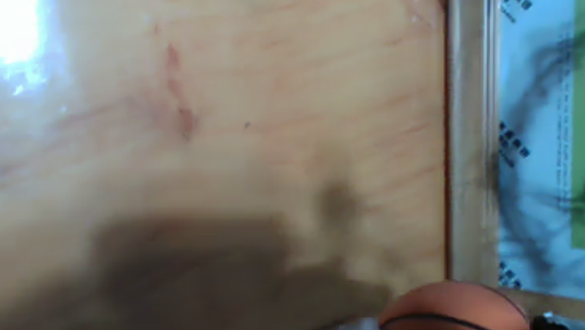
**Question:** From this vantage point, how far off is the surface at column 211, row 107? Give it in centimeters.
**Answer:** 39.4 cm

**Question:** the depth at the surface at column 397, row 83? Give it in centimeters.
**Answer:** 42.8 cm

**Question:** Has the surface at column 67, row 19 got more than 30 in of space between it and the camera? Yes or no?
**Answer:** No

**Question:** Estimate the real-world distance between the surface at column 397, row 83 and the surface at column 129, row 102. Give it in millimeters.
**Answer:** 156 mm

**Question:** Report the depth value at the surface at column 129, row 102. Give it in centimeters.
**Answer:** 38.0 cm

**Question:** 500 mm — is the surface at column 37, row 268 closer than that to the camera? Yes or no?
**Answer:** Yes

